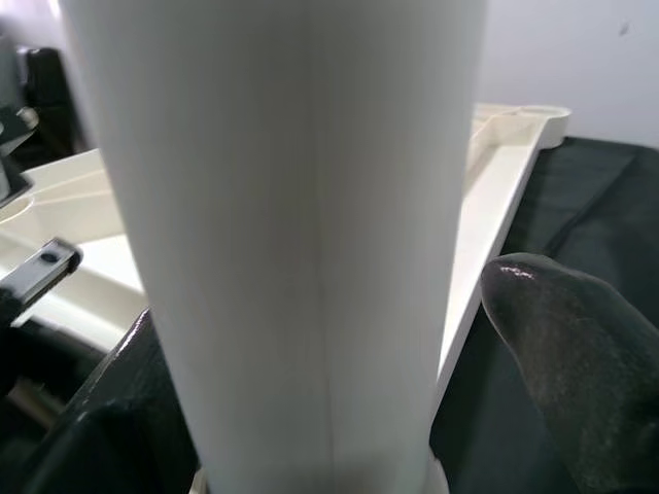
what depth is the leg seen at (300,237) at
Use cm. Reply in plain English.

Looking through the camera, the leg seen at (300,237) is about 5.8 centimetres away.

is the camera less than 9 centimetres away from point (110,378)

Yep

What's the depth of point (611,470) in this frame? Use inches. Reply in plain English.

The camera sees point (611,470) at a depth of 2.4 inches.

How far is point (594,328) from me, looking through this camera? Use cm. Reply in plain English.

The camera sees point (594,328) at a depth of 6.6 centimetres.

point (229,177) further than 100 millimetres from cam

Nope

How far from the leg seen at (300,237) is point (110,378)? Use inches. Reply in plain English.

In the real scene, point (110,378) and the leg seen at (300,237) are separated by 1.4 inches, point to point.

